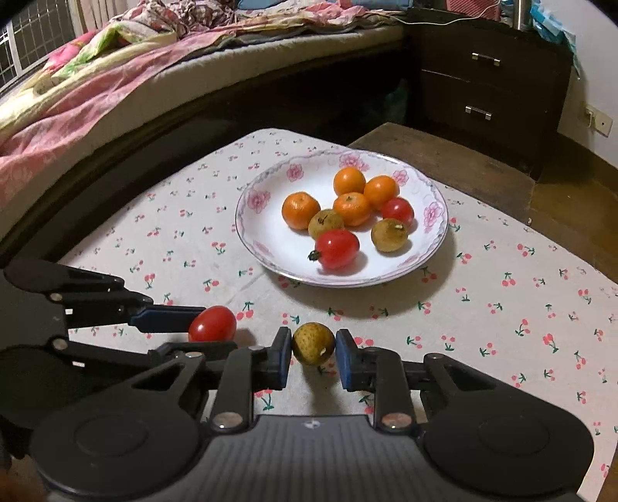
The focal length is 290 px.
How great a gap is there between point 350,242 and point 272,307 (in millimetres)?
77

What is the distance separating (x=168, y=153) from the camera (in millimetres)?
367

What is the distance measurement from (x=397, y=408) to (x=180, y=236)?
0.28 metres

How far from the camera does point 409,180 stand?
26.9 cm

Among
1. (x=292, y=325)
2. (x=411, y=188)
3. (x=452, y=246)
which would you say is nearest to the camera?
(x=292, y=325)

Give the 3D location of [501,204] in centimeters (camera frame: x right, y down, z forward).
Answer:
(23.4, -7.9, 29.4)

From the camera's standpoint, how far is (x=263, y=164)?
14.03 inches

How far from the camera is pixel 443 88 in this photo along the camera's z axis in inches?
29.61

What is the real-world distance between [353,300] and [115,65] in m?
0.46

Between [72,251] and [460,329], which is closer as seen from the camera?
[460,329]

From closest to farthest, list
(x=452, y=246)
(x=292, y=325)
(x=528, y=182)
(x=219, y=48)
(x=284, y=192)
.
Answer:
1. (x=292, y=325)
2. (x=452, y=246)
3. (x=284, y=192)
4. (x=528, y=182)
5. (x=219, y=48)

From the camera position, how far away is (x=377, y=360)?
0.09m

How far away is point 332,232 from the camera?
21.6cm

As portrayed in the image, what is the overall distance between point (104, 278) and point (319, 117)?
1.960 feet

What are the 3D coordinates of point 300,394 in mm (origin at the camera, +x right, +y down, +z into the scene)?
(-7, 81, 173)

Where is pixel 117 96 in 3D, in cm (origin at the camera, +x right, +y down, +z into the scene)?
(-25.5, -22.6, 26.4)

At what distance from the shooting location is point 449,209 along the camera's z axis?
0.861 ft

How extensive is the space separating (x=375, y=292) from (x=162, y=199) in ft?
0.93

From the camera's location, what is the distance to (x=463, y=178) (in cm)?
33.0

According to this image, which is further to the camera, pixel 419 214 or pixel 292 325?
pixel 419 214

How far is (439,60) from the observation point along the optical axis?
68.8 centimetres

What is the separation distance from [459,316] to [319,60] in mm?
597

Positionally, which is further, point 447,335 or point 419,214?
point 419,214
